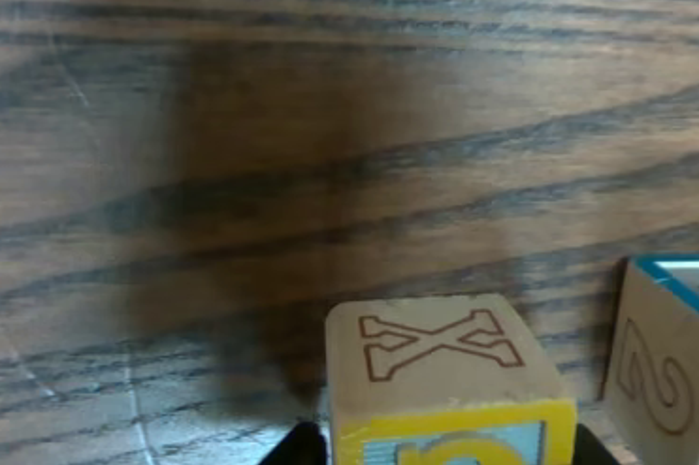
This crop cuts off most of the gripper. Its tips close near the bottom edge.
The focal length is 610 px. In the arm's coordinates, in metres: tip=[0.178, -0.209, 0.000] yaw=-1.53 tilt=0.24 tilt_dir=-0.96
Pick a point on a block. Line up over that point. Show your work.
Block: at (455, 415)
Spot straight below the gripper: (427, 457)
Gap right in the image ≈ 0.000 m
Gap up in the image ≈ 0.019 m
Image right, in the arm's axes = (cos(yaw), sin(yaw)) = (cos(-1.53), sin(-1.53)) = (0.041, -0.999)
Image up, in the arm's axes = (-sin(yaw), cos(yaw)) = (0.999, 0.041)
Move = gap right × image right + gap up × image up = 0.000 × (0.041, -0.999) + 0.019 × (0.999, 0.041) = (0.019, 0.001) m
Goal = tip + move = (0.178, -0.209) + (0.019, 0.001) = (0.197, -0.208) m
Length of the move = √(0.019² + 0.001²) = 0.019 m
Already lined up (within 0.02 m)? 0.019 < 0.02, so yes
